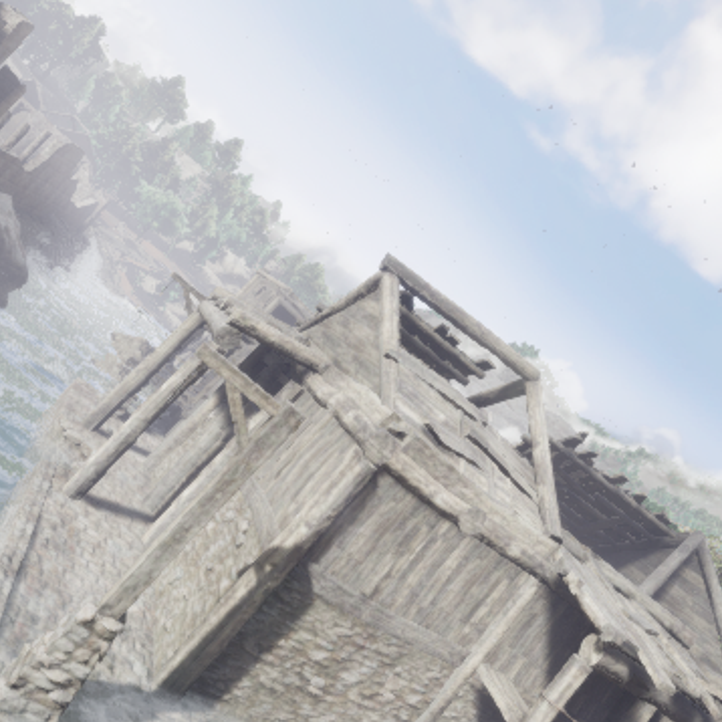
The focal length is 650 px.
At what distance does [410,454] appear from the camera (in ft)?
37.4

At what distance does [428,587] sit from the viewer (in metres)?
11.9

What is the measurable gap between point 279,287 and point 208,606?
37.6m

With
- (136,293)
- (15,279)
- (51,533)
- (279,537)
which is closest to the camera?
(279,537)

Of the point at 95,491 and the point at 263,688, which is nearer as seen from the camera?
the point at 263,688

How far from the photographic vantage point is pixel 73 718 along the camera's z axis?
8.76 metres

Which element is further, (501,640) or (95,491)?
(95,491)

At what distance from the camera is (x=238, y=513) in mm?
13091

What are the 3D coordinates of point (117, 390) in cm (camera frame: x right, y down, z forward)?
(-659, 96, 1897)

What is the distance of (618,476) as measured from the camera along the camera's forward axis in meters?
19.0

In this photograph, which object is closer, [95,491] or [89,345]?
[95,491]

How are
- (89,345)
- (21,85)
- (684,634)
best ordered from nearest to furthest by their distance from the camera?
1. (684,634)
2. (89,345)
3. (21,85)

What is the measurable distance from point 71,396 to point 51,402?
4308 millimetres

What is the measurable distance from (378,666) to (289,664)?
1.77 meters

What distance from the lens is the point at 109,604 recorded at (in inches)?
331

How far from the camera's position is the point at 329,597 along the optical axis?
37.1 feet

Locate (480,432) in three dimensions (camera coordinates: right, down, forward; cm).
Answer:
(254, 153, 1310)

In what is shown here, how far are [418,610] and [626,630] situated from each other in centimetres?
395

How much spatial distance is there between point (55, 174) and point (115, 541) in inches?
2040

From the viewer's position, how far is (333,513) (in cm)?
1083

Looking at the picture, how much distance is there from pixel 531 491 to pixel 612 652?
12.7 ft

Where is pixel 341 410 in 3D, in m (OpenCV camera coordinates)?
(-0.30, 1.02, 12.57)

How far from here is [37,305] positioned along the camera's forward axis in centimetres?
3797
